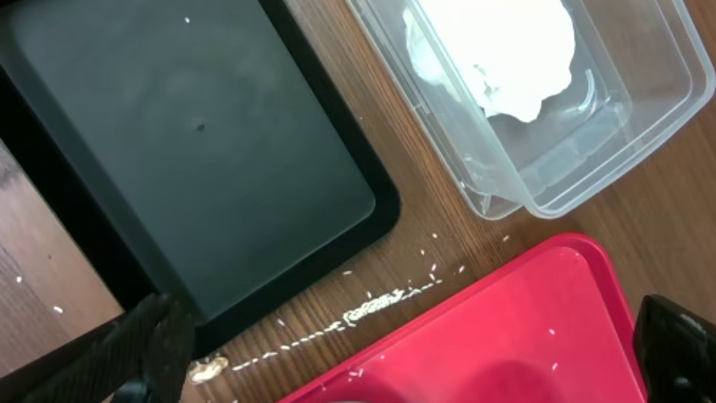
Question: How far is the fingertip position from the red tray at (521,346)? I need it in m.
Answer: 0.351

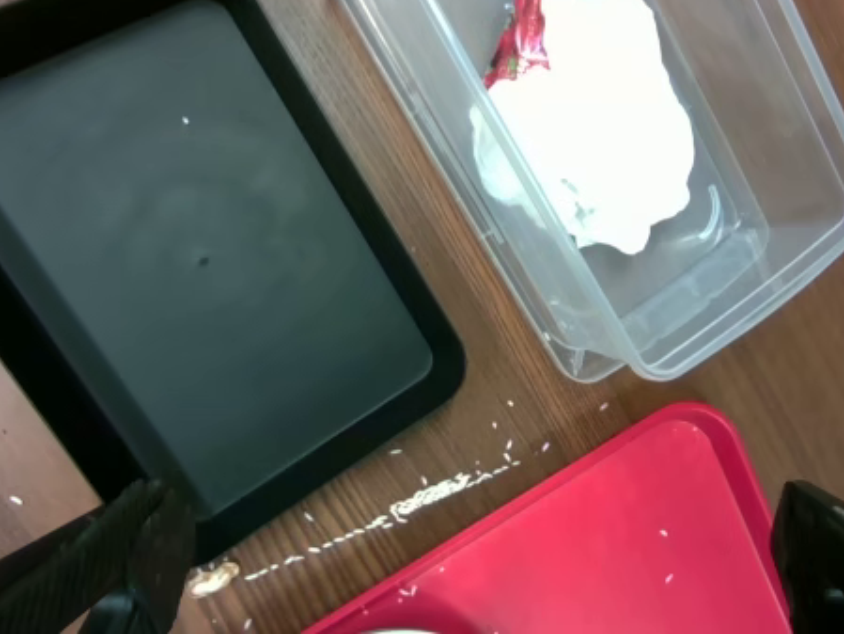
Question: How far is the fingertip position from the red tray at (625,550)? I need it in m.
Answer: 0.351

